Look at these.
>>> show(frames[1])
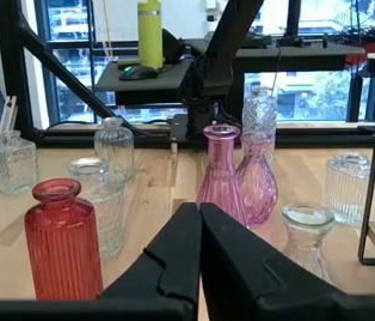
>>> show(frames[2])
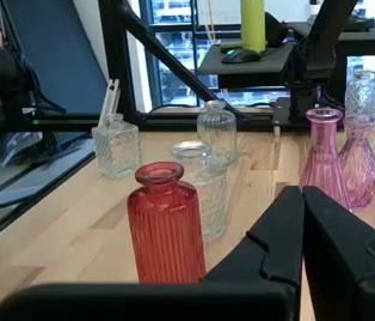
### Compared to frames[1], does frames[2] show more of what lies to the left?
Yes.

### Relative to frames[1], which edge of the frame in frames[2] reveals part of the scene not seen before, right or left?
Left.

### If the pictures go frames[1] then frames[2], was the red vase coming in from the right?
No.

